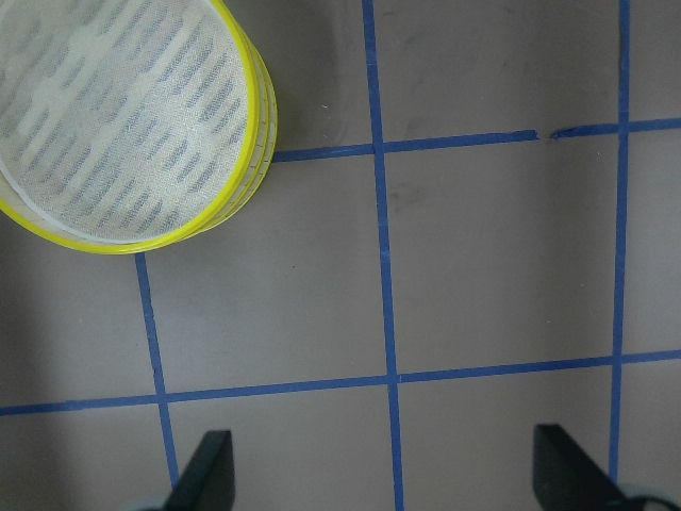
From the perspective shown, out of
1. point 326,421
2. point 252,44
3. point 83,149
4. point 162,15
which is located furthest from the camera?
point 326,421

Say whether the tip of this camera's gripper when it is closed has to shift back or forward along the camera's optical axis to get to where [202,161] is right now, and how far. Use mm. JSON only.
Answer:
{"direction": "forward", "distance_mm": 226}

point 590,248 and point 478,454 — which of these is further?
point 478,454

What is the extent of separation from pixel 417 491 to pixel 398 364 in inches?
5.97

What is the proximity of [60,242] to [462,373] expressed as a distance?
1.288 ft

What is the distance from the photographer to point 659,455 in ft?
1.764

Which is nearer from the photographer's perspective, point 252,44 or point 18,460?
point 252,44

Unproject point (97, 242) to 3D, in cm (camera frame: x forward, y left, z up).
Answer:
(39.1, 19.9, 0.8)

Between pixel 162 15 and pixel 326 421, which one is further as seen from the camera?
pixel 326 421

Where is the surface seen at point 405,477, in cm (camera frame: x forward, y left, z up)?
(53.9, -6.5, -24.7)

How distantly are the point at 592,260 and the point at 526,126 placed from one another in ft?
0.497

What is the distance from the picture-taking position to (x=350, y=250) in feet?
1.605

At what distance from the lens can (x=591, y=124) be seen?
468 millimetres

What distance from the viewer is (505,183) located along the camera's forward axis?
47.8 centimetres

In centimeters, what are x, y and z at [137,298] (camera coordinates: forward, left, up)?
(49.7, 21.1, -4.7)

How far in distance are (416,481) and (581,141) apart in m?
0.395

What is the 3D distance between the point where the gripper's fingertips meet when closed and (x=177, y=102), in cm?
31.3

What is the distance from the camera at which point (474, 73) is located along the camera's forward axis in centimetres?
45.8

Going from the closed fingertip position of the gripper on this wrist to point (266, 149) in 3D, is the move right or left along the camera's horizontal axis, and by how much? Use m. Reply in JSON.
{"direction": "left", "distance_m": 0.079}

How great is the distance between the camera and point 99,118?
1.248 feet

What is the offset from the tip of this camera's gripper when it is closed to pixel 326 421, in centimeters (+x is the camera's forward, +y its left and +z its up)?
(36.5, 3.3, -12.0)

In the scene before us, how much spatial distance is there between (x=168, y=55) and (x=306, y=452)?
410 millimetres

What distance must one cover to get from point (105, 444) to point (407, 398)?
32.8 cm

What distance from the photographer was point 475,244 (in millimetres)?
490

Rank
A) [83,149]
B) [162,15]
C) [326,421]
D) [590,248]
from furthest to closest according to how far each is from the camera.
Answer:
[326,421], [590,248], [83,149], [162,15]

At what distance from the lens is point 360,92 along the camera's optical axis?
1.510 ft

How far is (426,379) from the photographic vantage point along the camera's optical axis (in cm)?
51.7
